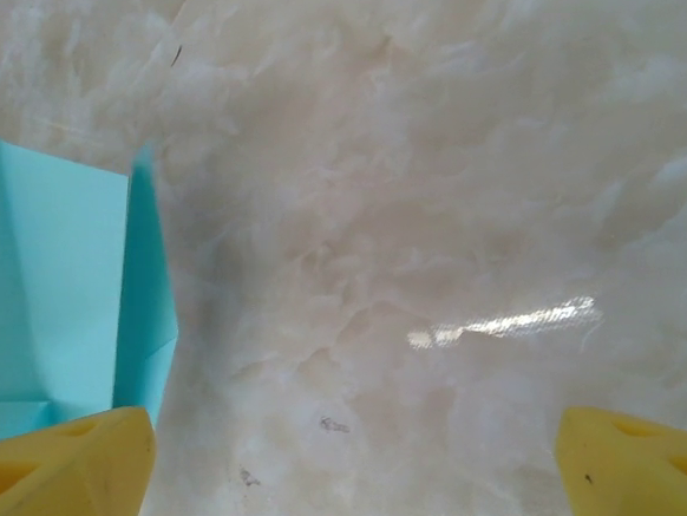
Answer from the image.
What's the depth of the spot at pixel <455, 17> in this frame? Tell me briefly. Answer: Roughly 16.8 centimetres.
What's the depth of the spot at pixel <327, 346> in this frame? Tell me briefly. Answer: Roughly 18.6 centimetres.
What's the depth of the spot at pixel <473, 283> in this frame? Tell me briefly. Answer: Roughly 15.8 centimetres.
